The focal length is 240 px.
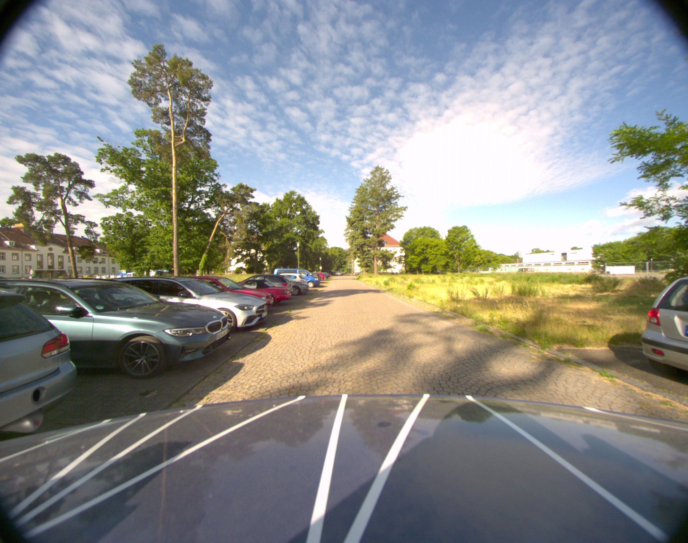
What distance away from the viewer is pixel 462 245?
52.5 metres

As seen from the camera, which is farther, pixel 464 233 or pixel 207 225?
pixel 464 233

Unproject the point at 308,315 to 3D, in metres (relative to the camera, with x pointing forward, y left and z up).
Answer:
(9.47, 1.43, -1.62)

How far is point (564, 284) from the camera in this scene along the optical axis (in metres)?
18.3

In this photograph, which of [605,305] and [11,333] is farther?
[605,305]

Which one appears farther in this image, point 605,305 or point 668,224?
point 605,305

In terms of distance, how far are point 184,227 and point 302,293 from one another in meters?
39.3

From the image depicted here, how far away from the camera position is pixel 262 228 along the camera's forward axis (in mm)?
60316

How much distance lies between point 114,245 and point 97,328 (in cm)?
7297

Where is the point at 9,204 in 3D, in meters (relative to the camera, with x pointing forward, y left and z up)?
(35.11, 48.78, 10.20)

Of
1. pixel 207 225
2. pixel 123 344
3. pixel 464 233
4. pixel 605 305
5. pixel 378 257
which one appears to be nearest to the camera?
pixel 123 344

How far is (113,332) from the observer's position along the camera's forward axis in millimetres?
3485

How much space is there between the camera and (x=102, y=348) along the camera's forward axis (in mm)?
3439

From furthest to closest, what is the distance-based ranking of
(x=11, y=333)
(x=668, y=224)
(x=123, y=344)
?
(x=668, y=224) → (x=123, y=344) → (x=11, y=333)

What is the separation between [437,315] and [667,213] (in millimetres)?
7373

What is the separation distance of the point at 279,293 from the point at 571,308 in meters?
11.4

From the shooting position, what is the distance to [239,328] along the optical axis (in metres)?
6.21

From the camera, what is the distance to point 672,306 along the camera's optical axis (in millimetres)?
3203

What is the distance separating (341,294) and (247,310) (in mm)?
11196

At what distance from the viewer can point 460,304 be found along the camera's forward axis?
10.8 metres

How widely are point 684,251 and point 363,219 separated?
201 feet

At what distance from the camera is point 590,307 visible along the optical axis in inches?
349

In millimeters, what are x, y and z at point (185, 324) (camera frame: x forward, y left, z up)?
(4126, 2722, -857)
